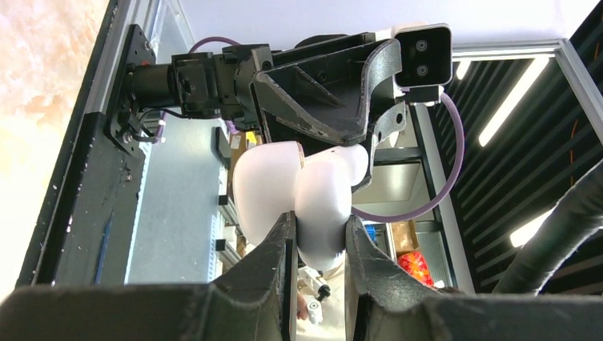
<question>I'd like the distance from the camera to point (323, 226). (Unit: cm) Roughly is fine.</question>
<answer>Approximately 13 centimeters.</answer>
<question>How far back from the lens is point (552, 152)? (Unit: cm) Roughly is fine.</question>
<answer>It's about 262 centimeters away.</answer>
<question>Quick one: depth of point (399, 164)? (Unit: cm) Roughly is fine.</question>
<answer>About 413 centimeters.</answer>
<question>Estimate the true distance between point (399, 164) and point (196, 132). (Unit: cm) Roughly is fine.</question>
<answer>approx 362 centimeters</answer>
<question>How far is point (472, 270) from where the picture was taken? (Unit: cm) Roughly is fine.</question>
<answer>The depth is 376 centimeters.</answer>
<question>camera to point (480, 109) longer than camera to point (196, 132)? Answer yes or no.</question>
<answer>yes</answer>
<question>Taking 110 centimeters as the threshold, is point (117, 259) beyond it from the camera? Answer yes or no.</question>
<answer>no</answer>
